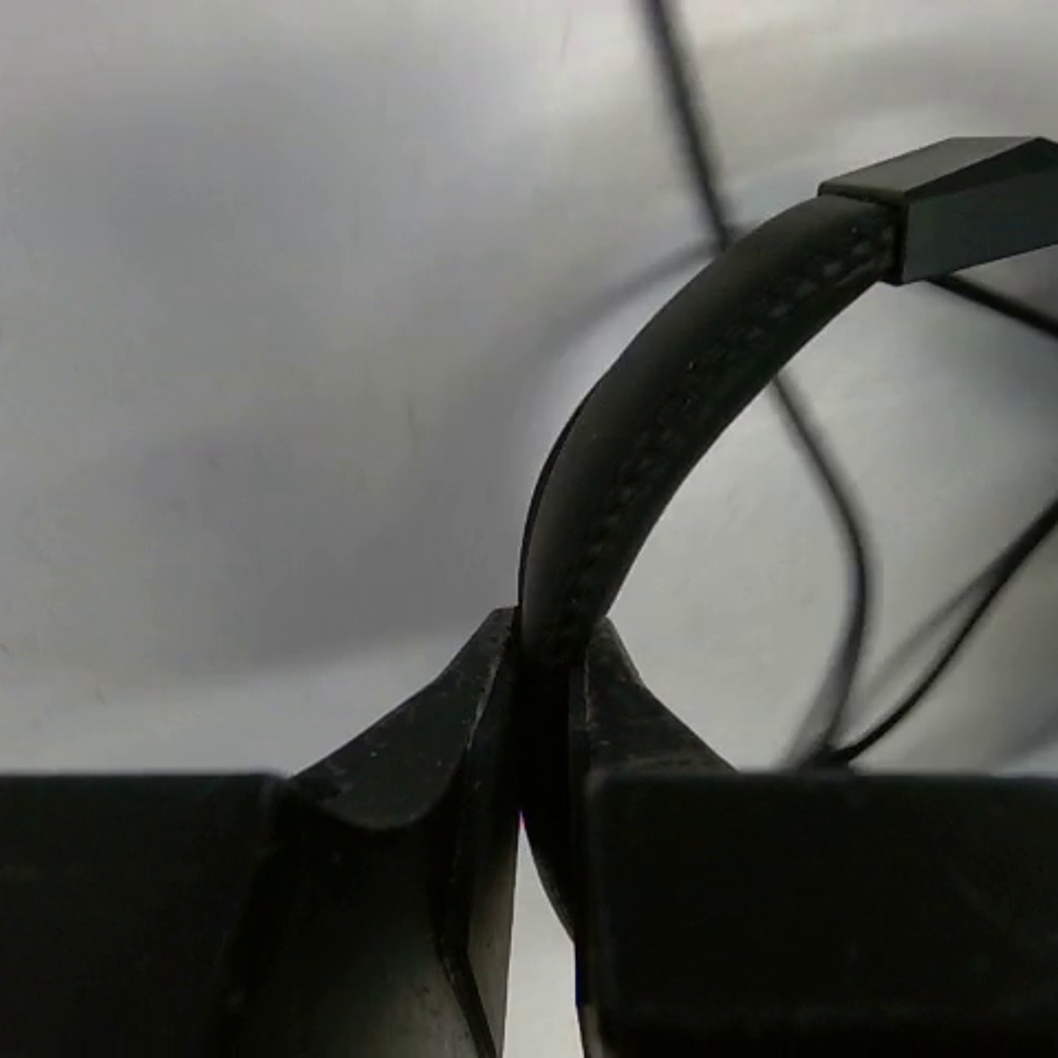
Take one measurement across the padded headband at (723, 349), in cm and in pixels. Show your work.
True size ≈ 6.8 cm
Endpoints: (519, 605), (844, 199)
Apparent size = sqrt((844 - 519)^2 + (605 - 199)^2) = 520 px
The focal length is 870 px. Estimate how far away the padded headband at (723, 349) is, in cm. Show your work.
Distance from the camera = focal length * true size / apparent size = 870 * 6.8 / 520 = 11.4 cm
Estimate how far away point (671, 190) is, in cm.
14.2
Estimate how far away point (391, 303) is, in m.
0.143
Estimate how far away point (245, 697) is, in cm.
16.9
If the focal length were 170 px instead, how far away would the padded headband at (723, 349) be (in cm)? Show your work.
Distance from the camera = focal length * true size / apparent size = 170 * 6.8 / 520 = 2.2 cm
